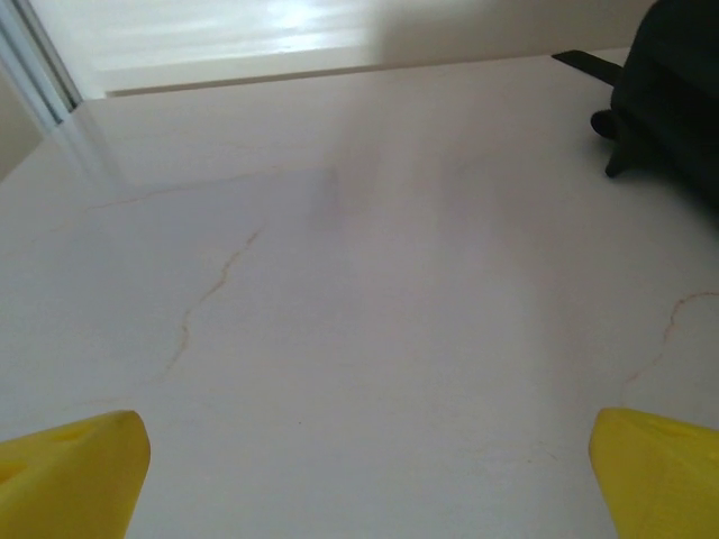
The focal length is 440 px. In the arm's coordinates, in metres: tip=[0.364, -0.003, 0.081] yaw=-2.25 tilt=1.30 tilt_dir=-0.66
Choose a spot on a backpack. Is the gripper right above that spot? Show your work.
Backpack: at (660, 120)
Spot straight below the gripper: (385, 534)
Error right in the image ≈ 0.161 m
Error up in the image ≈ 0.192 m
Image right, in the arm's axes = (cos(yaw), sin(yaw)) = (cos(-2.25), sin(-2.25)) = (-0.628, -0.778)
Image up, in the arm's axes = (-sin(yaw), cos(yaw)) = (0.778, -0.628)
Move = error right × image right + error up × image up = 0.161 × (-0.628, -0.778) + 0.192 × (0.778, -0.628) = (0.048, -0.246) m
New position = tip + move = (0.364, -0.003) + (0.048, -0.246) = (0.412, -0.249) m
Distance to move = √(0.048² + (-0.246)²) = 0.251 m
Lined up (within 0.02 m)? 0.251 ≥ 0.02, so no
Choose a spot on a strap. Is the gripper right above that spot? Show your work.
Strap: at (602, 70)
Spot straight below the gripper: (385, 534)
Error right in the image ≈ 0.195 m
Error up in the image ≈ 0.341 m
Image right, in the arm's axes = (cos(yaw), sin(yaw)) = (cos(-2.25), sin(-2.25)) = (-0.628, -0.778)
Image up, in the arm's axes = (-sin(yaw), cos(yaw)) = (0.778, -0.628)
Move = error right × image right + error up × image up = 0.195 × (-0.628, -0.778) + 0.341 × (0.778, -0.628) = (0.143, -0.366) m
New position = tip + move = (0.364, -0.003) + (0.143, -0.366) = (0.507, -0.369) m
Distance to move = √(0.143² + (-0.366)²) = 0.393 m
Lined up (within 0.02 m)? 0.393 ≥ 0.02, so no
